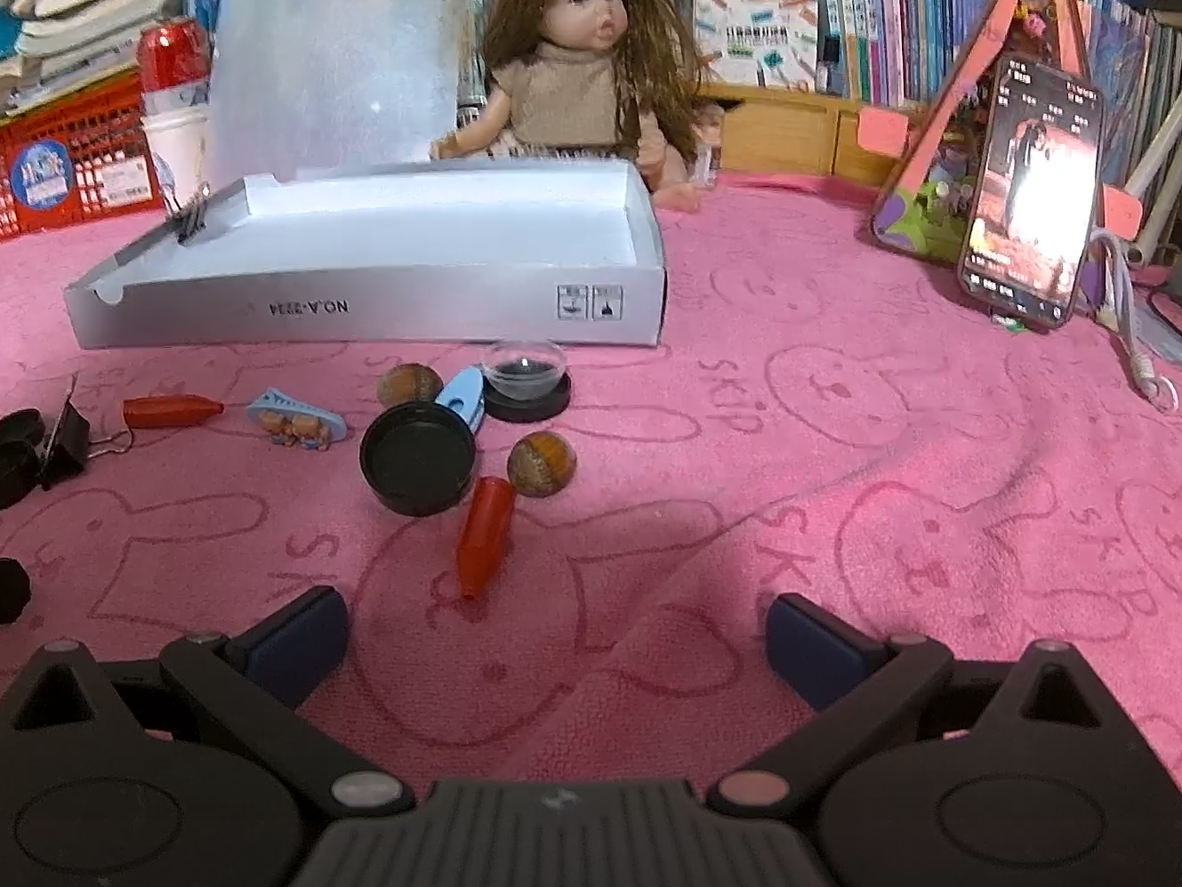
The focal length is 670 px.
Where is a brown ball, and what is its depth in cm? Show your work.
Location: (542, 463)
Endpoints: (512, 485), (569, 445)
Span in pixels = sqrt((569 - 512)**2 + (485 - 445)**2) = 70 px
Real span ~ 2.1 cm
Distance from the camera = focal length * real span / span in pixels = 670 * 2.1 / 70 = 20.1 cm
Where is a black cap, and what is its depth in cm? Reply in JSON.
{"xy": [417, 456], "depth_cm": 19.2}
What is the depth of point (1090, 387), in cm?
26.8
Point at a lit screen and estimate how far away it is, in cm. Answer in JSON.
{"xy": [1033, 203], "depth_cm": 30.3}
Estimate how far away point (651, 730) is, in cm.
13.5
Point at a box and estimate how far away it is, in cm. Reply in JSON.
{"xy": [393, 301], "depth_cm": 26.7}
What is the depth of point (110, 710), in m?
0.061
